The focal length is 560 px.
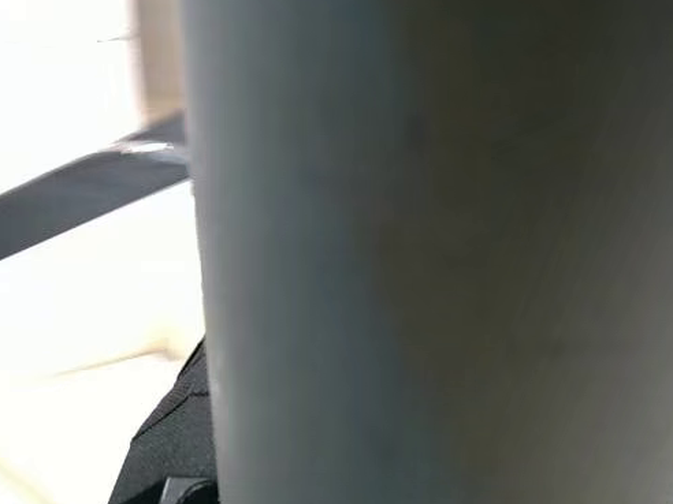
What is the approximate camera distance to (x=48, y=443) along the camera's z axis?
24.8 centimetres

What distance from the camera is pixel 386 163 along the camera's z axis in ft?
0.13

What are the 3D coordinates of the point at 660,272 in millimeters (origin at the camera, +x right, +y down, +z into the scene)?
(24, 2, 43)

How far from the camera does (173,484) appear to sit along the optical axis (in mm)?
62

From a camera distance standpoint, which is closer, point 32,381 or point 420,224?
point 420,224

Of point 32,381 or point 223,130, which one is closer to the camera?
point 223,130

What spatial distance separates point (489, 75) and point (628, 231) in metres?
0.02

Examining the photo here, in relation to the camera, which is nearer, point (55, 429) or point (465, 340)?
point (465, 340)

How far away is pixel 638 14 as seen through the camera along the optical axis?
0.114 feet

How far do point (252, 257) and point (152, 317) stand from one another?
30.9 centimetres

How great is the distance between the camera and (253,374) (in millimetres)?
52

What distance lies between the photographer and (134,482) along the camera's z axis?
0.205ft

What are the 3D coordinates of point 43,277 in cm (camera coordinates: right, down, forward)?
(-18.0, 1.6, 33.3)

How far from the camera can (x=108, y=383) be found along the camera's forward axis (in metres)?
0.30

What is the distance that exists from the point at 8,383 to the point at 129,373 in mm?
61

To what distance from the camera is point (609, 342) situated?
0.147 feet

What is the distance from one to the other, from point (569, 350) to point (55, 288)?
0.35m

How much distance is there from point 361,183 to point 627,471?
3.8 cm

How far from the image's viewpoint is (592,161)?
0.126ft

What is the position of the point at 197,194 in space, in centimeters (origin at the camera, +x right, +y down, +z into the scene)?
(-1.3, -0.5, 5.0)
